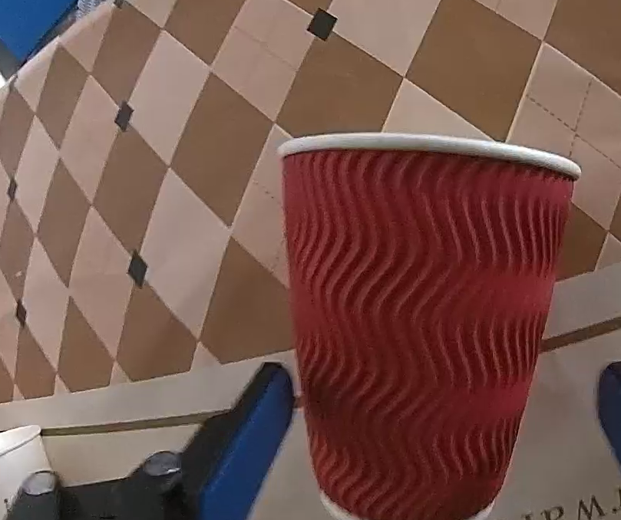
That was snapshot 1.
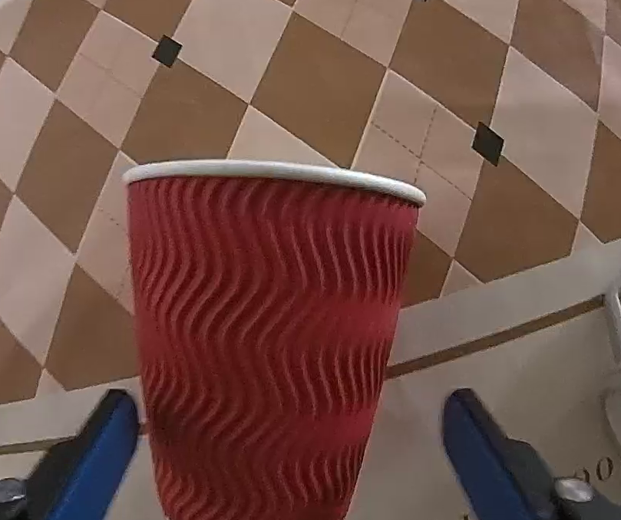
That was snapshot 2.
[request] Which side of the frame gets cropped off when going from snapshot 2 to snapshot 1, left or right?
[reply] right
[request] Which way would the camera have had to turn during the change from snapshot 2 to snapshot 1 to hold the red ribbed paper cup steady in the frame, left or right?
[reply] right
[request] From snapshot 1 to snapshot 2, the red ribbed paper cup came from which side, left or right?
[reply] right
